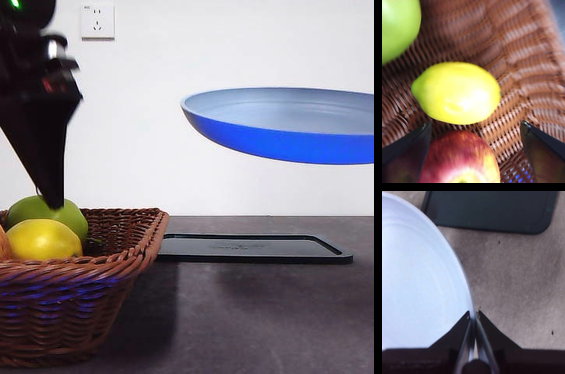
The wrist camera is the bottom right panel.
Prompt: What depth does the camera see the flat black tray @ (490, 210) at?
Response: 12.2 in.

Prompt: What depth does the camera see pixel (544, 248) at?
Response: 10.5 in.

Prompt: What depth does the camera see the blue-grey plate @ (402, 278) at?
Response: 7.0 in.

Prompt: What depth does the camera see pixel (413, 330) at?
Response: 7.2 in.

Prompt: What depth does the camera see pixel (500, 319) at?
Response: 10.9 in.

